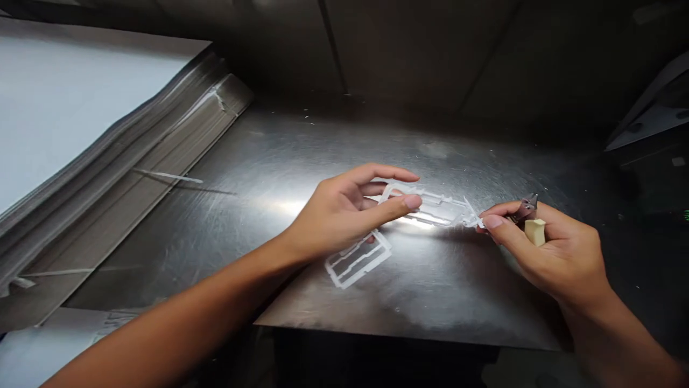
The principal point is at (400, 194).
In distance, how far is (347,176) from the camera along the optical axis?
151 millimetres

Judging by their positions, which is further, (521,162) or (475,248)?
(521,162)

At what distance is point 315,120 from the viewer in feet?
1.125

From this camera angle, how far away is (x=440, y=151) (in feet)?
1.110

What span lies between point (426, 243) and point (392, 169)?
0.168 metres

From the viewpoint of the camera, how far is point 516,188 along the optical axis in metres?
0.319

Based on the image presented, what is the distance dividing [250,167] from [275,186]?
2.77 inches

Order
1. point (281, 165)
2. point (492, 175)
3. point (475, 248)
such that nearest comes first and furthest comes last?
point (475, 248) < point (281, 165) < point (492, 175)

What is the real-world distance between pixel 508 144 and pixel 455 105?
0.160 m

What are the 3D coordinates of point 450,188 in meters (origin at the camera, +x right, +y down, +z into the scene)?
(0.088, -0.013, 0.301)

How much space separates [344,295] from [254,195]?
0.235 m

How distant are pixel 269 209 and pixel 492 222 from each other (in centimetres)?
30.4

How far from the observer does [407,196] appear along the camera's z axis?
15.3cm

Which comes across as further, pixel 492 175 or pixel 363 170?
pixel 492 175

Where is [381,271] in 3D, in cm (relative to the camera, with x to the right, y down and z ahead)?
(-2.6, 14.1, 23.4)

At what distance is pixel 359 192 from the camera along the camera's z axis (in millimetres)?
177

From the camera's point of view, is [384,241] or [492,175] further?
[492,175]

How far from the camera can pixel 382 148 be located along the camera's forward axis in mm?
324

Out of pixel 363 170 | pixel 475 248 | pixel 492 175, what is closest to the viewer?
pixel 363 170

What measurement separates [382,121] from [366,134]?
57 millimetres

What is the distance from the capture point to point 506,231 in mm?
158

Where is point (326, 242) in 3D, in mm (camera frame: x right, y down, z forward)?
(-60, 52, 138)

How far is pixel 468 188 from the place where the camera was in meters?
0.307
